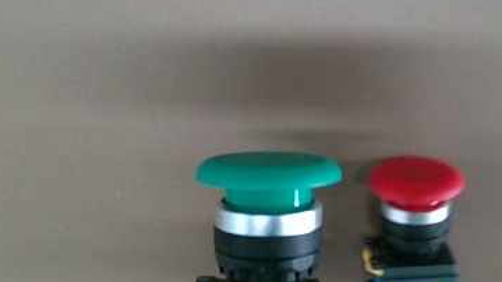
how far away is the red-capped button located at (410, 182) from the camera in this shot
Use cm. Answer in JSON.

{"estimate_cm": 22.2}

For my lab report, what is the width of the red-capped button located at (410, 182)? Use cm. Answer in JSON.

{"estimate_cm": 3.9}

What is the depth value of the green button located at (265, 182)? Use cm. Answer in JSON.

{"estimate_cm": 13.5}

